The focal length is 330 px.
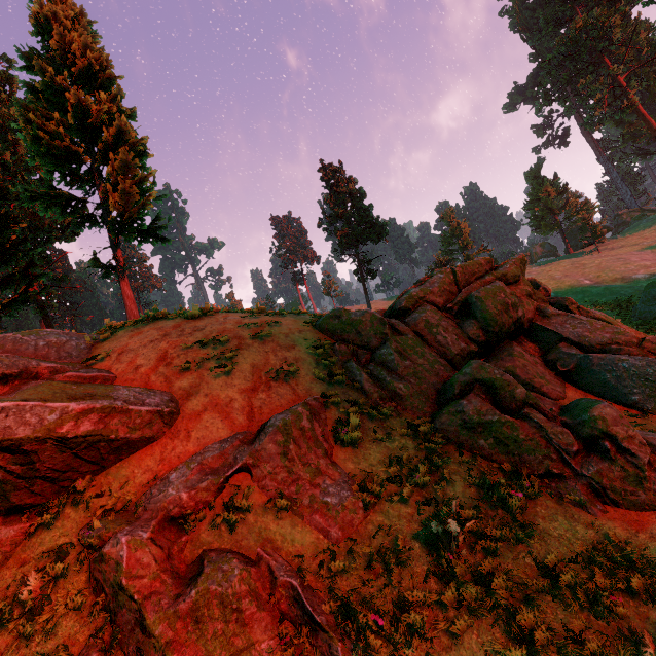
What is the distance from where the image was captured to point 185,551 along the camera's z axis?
5110 mm

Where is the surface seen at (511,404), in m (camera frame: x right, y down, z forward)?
(4.12, 1.72, 7.39)

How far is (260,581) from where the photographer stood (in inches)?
188

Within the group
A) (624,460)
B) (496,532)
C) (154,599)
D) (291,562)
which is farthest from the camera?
(624,460)

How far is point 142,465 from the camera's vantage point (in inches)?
237

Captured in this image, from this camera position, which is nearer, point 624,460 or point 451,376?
point 624,460

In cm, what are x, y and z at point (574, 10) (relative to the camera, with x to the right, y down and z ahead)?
(3938, -5075, 5262)

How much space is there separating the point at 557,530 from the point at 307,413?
4.86 meters

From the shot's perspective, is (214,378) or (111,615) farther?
(214,378)

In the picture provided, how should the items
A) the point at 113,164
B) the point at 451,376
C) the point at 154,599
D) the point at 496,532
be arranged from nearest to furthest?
the point at 154,599 < the point at 496,532 < the point at 451,376 < the point at 113,164

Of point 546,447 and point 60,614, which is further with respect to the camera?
point 546,447

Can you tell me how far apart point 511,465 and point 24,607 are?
840cm

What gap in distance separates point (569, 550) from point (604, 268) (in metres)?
43.8

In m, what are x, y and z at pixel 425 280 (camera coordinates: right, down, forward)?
(3.61, -1.78, 12.23)

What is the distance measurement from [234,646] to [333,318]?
771 cm

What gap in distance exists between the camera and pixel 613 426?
630 cm

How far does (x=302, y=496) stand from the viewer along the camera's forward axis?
5.77 metres

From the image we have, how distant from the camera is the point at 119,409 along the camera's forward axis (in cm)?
603

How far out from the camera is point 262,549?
17.0 feet

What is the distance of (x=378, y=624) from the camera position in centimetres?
453

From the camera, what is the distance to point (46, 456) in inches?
210

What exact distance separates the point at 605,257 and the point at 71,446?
180 ft

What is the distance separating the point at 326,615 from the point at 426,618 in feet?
4.41
